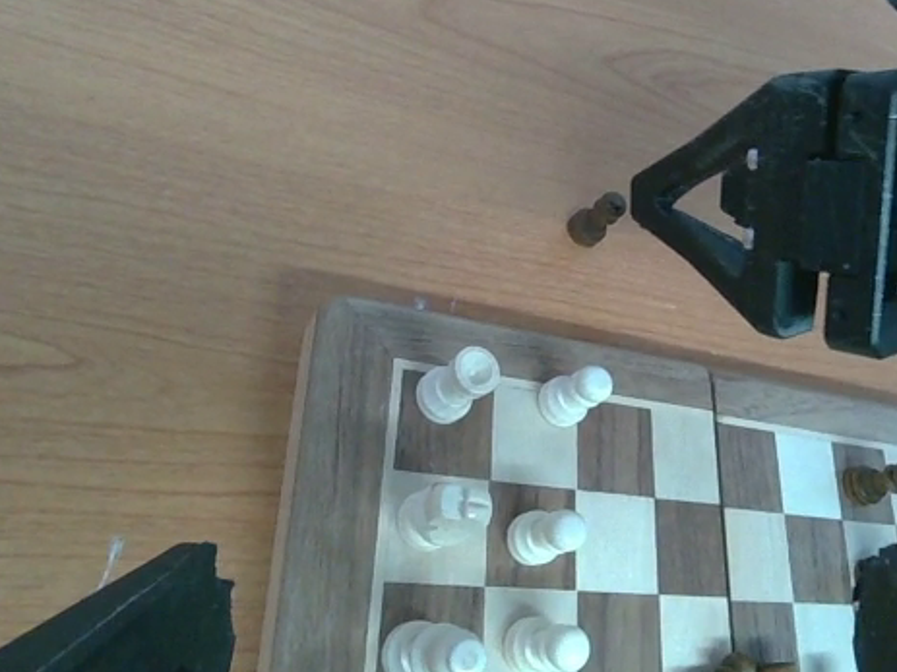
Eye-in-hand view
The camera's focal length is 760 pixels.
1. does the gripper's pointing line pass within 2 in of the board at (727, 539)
no
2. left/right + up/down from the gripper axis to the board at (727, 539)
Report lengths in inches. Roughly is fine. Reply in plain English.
It's 3 in right and 4 in down.
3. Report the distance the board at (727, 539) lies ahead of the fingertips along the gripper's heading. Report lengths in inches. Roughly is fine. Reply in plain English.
It's 5 in.
